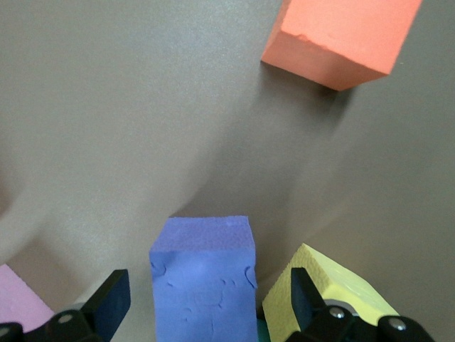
How far to the left or right of where the gripper is pointing is the yellow block at 335,281? Roughly is fine.

7 centimetres to the right

whats the distance gripper tips -> the blue block at 202,258
Roughly is fine.

Around 2 centimetres

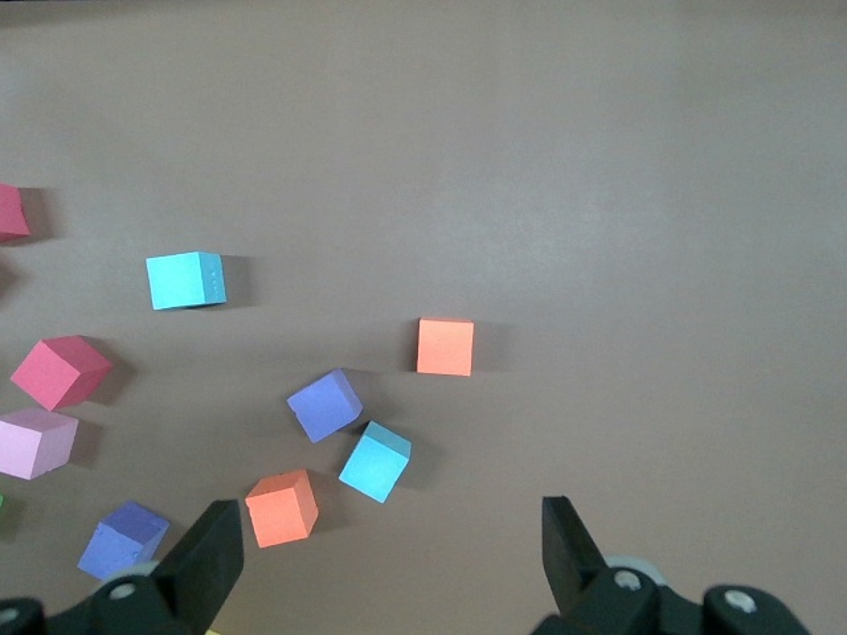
How far to the left or right of where the gripper is pointing is the blue foam cube at 377,462? Roughly is fine.

4 centimetres to the left

whats the distance gripper tips -> the blue block at 327,404
Roughly is fine.

Around 43 centimetres

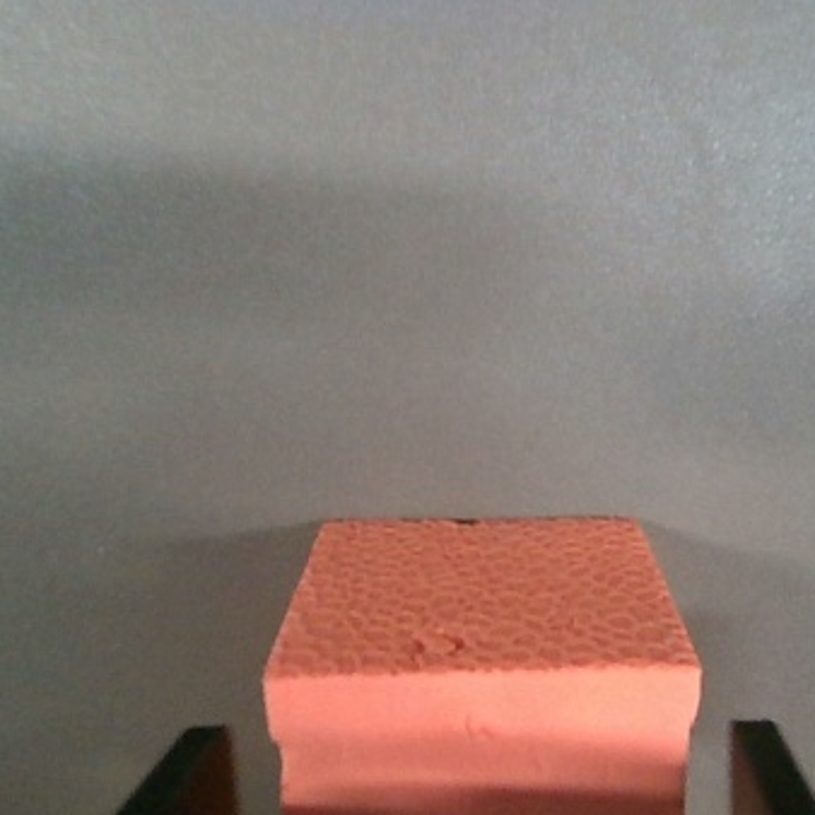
whats the distance gripper tips -> the orange block at 483,685
Roughly is fine.

Around 5 centimetres

